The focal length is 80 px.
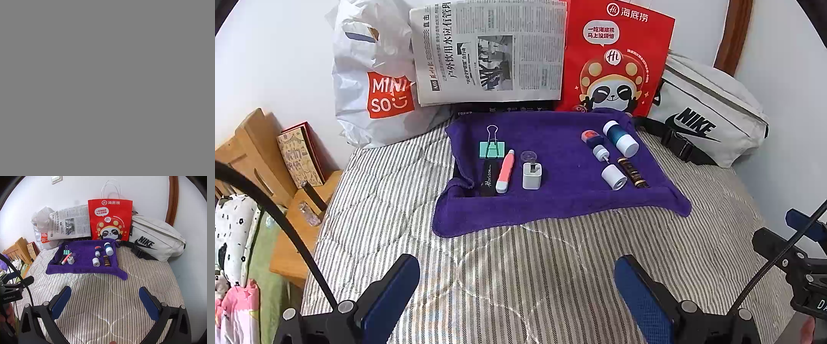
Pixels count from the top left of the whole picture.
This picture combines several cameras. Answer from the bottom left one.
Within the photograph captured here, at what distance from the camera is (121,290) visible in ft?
0.92

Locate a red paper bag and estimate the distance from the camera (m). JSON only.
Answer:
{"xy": [110, 220], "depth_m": 0.384}

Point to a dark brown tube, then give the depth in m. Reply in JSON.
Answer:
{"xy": [107, 261], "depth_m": 0.364}

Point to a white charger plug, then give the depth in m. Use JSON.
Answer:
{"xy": [70, 260], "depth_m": 0.355}

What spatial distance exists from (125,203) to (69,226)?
0.34 m

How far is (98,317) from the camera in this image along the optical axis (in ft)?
0.70

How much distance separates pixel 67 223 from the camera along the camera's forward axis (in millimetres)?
395

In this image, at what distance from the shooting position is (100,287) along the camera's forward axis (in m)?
0.29

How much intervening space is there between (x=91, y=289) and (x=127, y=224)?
372 millimetres

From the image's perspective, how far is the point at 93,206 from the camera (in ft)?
1.09

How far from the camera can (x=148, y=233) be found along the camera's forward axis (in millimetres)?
345

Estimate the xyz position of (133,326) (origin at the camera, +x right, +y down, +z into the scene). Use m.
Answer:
(0.090, 0.201, 0.184)

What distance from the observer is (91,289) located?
0.29 meters

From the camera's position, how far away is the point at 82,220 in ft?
1.27

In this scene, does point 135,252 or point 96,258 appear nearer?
point 96,258

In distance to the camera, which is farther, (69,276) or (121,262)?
(121,262)

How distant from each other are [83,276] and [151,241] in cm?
37.0

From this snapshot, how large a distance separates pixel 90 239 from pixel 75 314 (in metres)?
0.44

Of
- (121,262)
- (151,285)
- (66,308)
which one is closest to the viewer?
(66,308)

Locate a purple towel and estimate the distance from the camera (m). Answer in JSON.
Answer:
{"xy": [84, 248], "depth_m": 0.453}

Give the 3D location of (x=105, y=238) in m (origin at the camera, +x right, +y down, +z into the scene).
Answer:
(0.001, -0.148, 0.452)

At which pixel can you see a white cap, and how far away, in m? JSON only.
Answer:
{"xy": [96, 262], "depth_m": 0.338}

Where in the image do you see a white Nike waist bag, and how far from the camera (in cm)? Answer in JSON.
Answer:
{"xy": [155, 239], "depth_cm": 32.9}
